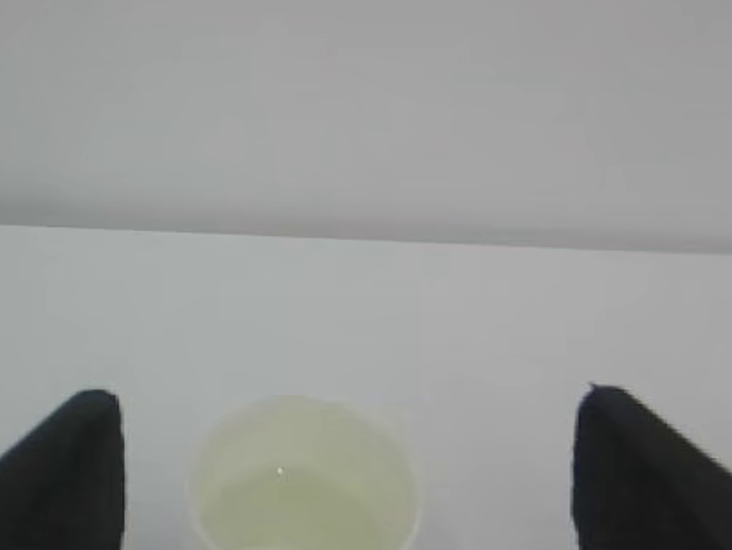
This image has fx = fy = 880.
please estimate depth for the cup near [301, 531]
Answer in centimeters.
About 31.6 cm.
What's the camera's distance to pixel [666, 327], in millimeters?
About 561 mm.
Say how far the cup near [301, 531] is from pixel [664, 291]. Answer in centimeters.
About 36.4 cm.
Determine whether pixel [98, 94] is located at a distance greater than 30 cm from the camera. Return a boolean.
True
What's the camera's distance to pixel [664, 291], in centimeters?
About 59.6 cm.
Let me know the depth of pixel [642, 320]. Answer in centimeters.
About 56.1 cm.
